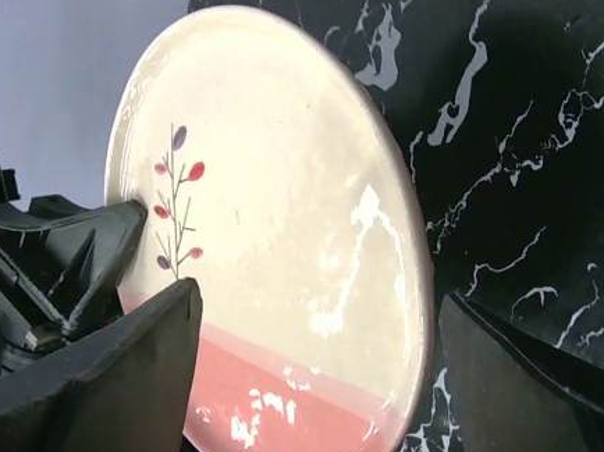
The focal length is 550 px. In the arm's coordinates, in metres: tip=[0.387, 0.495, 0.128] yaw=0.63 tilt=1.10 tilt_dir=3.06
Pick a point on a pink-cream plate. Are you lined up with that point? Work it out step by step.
Pink-cream plate: at (265, 166)
Where the gripper would land if lowered vertically: (409, 277)
Error right in the picture ≈ -0.073 m
Error up in the picture ≈ 0.027 m
Picture right, in the arm's axes = (cos(yaw), sin(yaw)) = (cos(0.63), sin(0.63)) = (0.808, 0.589)
Picture up, in the arm's axes = (-sin(yaw), cos(yaw)) = (-0.589, 0.808)
Move = error right × picture right + error up × picture up = -0.073 × (0.808, 0.589) + 0.027 × (-0.589, 0.808) = (-0.075, -0.021) m
New position = tip + move = (0.387, 0.495) + (-0.075, -0.021) = (0.312, 0.474) m
Distance to move = √((-0.075)² + (-0.021)²) = 0.078 m
Lined up (within 0.02 m)? 0.078 ≥ 0.02, so no
